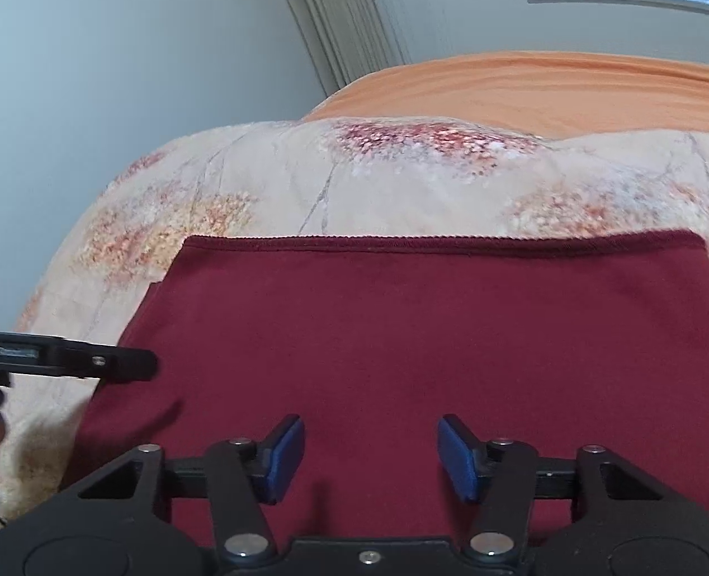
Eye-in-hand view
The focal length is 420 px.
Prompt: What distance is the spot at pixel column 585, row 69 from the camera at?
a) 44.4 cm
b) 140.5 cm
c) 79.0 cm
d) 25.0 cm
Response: c) 79.0 cm

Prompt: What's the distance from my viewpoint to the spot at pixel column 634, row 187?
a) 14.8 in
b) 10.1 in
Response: b) 10.1 in

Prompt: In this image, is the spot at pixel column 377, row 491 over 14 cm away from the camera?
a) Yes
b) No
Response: a) Yes

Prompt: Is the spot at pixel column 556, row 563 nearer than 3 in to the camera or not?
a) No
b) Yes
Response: b) Yes

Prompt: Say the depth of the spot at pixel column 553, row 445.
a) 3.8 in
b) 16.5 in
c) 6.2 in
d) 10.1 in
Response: c) 6.2 in

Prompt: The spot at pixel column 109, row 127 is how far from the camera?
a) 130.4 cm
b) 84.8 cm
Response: a) 130.4 cm

